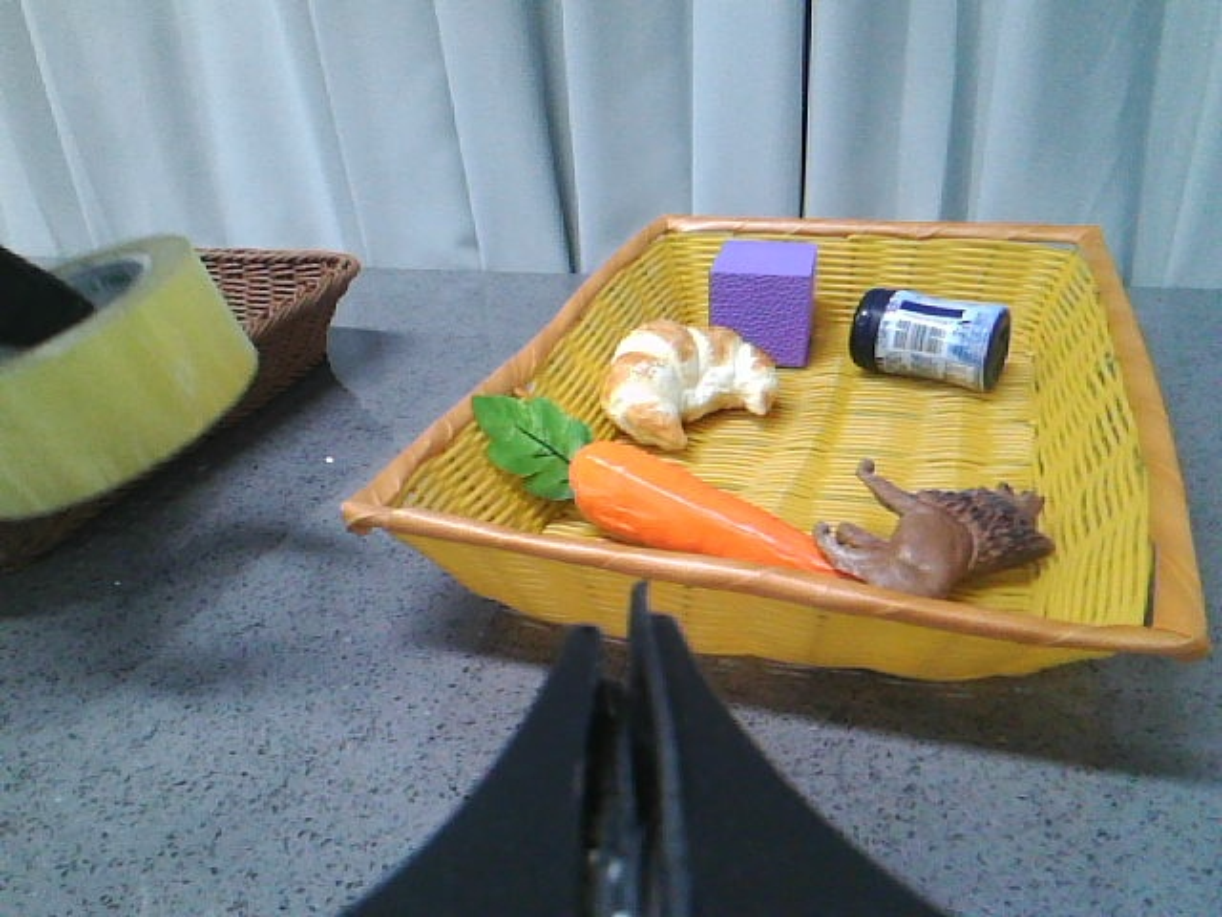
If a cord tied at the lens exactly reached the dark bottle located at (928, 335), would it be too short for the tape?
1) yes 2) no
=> 2) no
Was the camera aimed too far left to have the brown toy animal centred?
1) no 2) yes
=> 2) yes
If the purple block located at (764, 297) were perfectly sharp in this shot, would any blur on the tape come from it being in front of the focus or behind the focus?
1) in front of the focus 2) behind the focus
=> 1) in front of the focus
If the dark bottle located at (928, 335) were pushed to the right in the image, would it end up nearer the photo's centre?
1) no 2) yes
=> 1) no
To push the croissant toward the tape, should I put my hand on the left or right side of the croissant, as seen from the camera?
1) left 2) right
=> 2) right
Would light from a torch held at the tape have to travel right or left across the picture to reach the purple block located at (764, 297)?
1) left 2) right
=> 2) right
